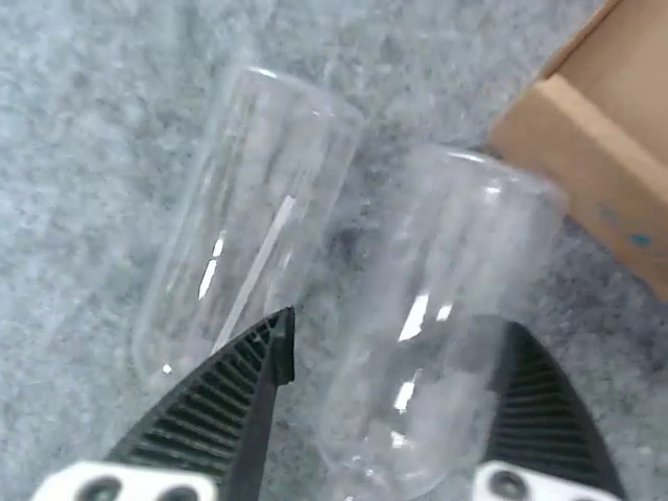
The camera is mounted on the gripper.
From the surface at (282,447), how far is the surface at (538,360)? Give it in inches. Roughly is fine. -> Approx. 4 in.
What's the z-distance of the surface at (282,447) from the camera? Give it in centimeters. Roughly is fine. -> Approx. 16 cm.
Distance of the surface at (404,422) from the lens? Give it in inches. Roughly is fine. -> Approx. 6 in.
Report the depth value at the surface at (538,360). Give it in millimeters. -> Approx. 111 mm.
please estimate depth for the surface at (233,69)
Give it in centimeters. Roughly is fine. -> Approx. 17 cm.
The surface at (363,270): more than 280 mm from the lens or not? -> No.
